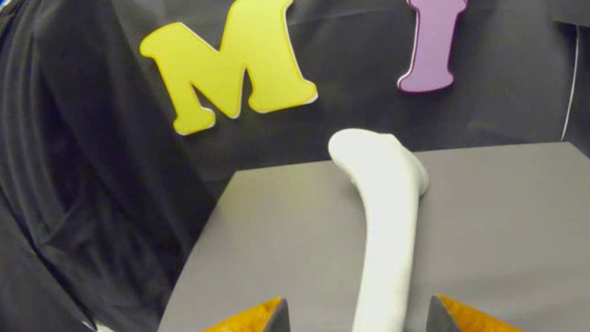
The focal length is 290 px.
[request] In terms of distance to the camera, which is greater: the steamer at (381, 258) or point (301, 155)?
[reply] Point (301, 155)
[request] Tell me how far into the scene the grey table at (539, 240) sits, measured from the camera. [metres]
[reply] 0.192 m
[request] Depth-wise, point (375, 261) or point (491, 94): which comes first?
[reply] Point (375, 261)
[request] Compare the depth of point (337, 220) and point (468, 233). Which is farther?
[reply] Point (337, 220)
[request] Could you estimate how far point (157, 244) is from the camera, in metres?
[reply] 0.270 m
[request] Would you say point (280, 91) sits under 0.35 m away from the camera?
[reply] Nope
